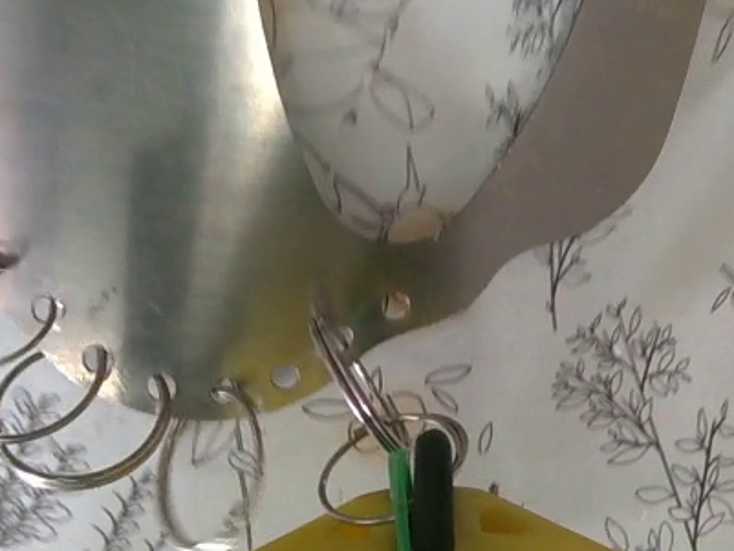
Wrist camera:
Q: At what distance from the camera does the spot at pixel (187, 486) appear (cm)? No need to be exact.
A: About 12 cm.
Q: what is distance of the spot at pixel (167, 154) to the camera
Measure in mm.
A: About 105 mm.
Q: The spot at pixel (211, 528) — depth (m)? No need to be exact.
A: About 0.12 m.
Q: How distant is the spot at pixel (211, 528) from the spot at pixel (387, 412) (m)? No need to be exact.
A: About 0.03 m.
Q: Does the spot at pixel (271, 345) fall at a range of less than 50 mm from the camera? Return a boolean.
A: False
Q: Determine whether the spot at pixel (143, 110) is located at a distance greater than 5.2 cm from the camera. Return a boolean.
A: True
